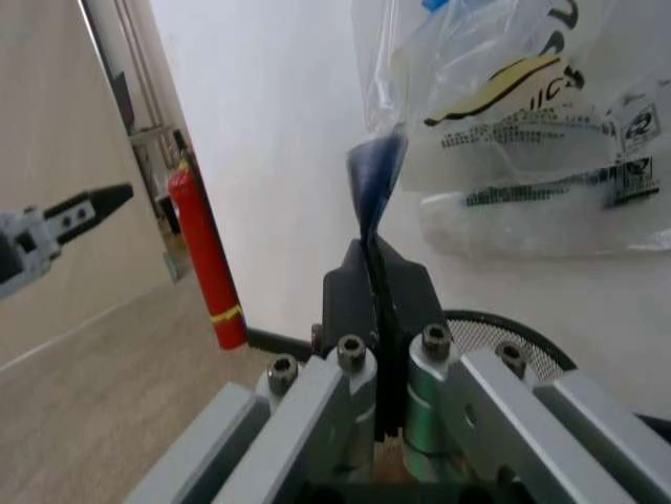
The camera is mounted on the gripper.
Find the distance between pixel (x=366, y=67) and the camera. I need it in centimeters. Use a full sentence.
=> Pixel (x=366, y=67) is at a depth of 52.1 cm.
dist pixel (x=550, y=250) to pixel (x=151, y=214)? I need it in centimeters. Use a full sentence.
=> Measured point to point, pixel (x=550, y=250) and pixel (x=151, y=214) are 187.5 cm apart.
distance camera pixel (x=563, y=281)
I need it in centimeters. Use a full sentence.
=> From the lens, pixel (x=563, y=281) is about 44.3 cm away.
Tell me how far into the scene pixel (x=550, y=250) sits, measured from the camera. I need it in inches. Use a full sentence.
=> Looking through the camera, pixel (x=550, y=250) is about 16.7 in away.
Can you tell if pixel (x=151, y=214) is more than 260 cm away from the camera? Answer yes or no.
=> no
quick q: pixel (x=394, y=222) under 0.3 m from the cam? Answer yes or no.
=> no
